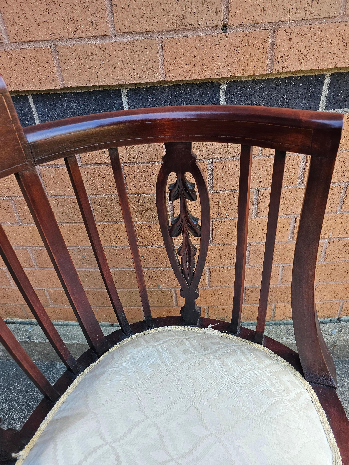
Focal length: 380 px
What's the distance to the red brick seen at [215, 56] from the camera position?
76.9 cm
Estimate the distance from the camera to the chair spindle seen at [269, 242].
64.1 cm
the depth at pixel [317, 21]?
73.9 cm
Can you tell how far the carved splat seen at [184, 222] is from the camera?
67.9 cm
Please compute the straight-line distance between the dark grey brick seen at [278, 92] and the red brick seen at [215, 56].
15.4 cm
